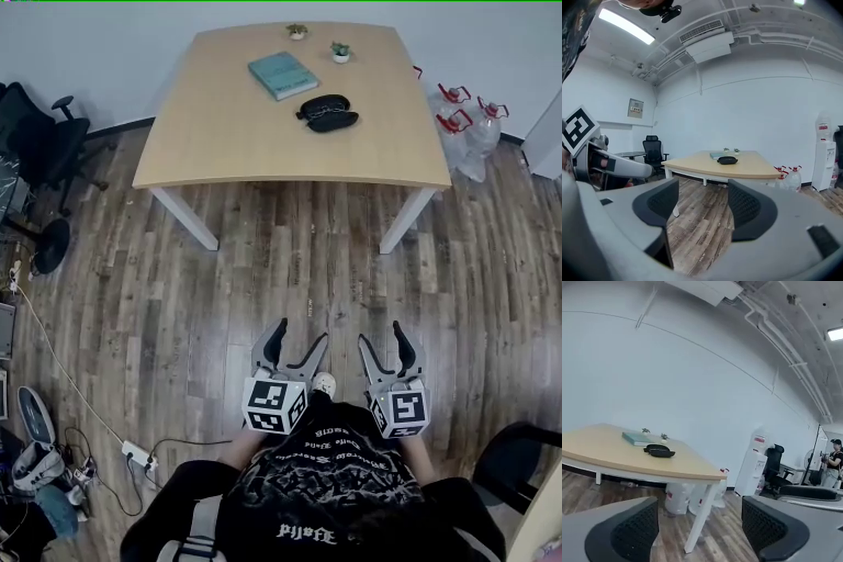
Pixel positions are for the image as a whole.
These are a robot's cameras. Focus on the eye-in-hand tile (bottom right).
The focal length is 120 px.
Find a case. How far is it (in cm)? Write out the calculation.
Pixel: (658, 450)
Opposite edges: (644, 448), (675, 454)
Span in pixels = √((675 − 644)² + (454 − 448)²) = 32 px
Actual span ≈ 19.2 cm
Distance from the camera = focal length × actual span ÷ span in pixels = 120 × 19.2 ÷ 32 = 72.0 cm
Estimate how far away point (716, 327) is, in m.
1.536
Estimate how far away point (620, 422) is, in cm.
127.7
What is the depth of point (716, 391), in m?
1.726
